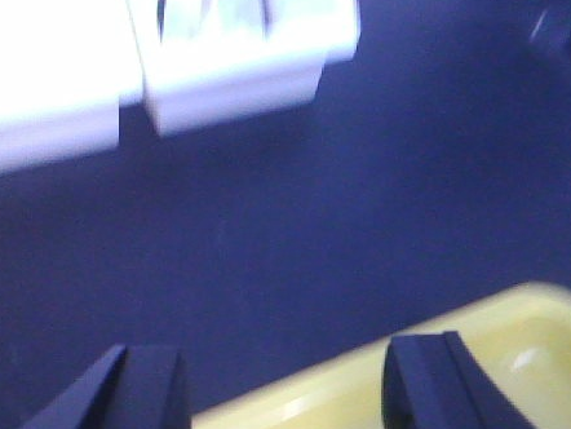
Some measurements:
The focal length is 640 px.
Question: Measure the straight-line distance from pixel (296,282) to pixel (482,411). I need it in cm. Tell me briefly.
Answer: The actual distance between pixel (296,282) and pixel (482,411) is close to 30.4 centimeters.

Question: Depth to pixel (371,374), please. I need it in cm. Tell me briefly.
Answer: Looking through the camera, pixel (371,374) is about 32.2 centimeters away.

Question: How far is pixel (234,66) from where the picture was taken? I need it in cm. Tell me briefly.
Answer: The depth of pixel (234,66) is 42.9 centimeters.

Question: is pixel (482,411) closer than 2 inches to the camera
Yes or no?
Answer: No

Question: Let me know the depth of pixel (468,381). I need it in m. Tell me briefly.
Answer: The estimated depth of pixel (468,381) from the camera is 0.097 meters.

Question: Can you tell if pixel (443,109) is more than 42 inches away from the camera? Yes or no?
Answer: No

